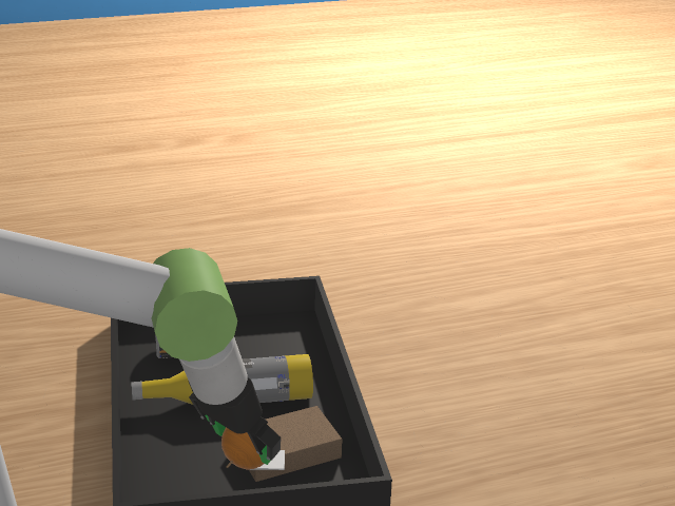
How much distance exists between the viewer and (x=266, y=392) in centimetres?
178.2

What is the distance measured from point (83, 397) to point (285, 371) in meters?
0.353

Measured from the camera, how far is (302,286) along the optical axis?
2.060 metres

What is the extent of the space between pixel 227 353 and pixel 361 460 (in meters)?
0.629

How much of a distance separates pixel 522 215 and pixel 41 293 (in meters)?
1.615

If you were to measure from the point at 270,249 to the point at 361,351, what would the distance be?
431 millimetres

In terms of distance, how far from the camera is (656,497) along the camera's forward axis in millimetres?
1651

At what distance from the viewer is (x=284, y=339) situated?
1.995m

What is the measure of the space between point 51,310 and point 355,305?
0.597m

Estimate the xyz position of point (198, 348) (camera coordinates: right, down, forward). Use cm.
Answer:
(-13.9, 9.6, 106.9)

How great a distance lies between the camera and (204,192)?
255.3 centimetres

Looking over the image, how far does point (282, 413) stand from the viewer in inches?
70.76

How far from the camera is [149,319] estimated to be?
3.507ft

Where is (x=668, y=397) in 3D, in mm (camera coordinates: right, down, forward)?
(577, 253, 1879)

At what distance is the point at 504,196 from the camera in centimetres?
258.1

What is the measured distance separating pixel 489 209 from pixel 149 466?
45.62 inches

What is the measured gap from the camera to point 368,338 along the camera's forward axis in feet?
6.606

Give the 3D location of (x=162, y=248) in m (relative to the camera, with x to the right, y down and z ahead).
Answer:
(-0.378, -0.010, 2.301)
